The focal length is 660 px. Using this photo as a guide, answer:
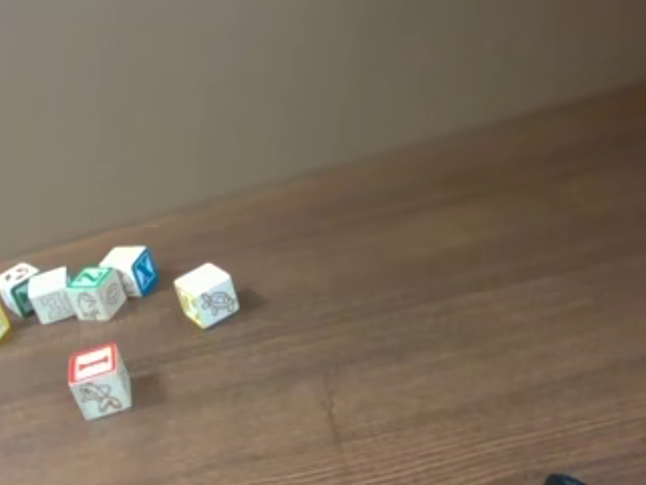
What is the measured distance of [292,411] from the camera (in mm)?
360

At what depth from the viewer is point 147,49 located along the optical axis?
0.549m

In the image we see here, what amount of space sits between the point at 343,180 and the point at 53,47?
0.919 ft

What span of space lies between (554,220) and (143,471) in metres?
0.330

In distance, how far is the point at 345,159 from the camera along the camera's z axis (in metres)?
0.644

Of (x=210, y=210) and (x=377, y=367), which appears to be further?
(x=210, y=210)

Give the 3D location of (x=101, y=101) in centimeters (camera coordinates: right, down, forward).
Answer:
(-19.5, -12.5, 55.8)

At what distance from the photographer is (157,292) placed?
19.51 inches

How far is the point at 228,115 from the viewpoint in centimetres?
59.4

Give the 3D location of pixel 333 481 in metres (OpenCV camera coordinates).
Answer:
(0.004, 0.115, 0.315)

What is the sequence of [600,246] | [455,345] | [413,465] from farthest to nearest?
[600,246] → [455,345] → [413,465]

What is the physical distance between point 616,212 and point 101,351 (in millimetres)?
362

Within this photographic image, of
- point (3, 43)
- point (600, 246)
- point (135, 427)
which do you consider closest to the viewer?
point (135, 427)

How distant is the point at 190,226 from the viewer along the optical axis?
58.6 centimetres

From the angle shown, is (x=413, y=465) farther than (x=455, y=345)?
No

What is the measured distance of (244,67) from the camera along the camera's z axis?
0.578 meters

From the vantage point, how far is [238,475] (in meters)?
0.326

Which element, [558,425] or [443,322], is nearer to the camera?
[558,425]

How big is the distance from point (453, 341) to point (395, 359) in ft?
0.116

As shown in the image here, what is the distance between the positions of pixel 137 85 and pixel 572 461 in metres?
0.440

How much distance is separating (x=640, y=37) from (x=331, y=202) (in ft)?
1.095

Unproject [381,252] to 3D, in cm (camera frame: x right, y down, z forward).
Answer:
(4.1, 0.8, 49.1)

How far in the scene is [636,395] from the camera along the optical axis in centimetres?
33.8
